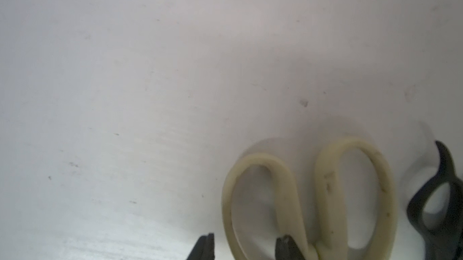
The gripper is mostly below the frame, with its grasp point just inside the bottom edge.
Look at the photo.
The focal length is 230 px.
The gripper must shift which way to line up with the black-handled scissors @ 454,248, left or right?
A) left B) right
B
